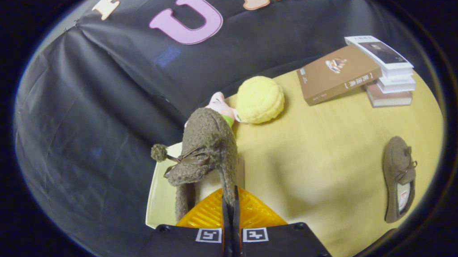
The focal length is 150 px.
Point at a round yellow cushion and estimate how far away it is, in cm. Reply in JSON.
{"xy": [259, 107], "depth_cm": 39.9}
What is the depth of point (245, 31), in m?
0.482
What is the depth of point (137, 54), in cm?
56.3
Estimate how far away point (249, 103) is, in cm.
41.5
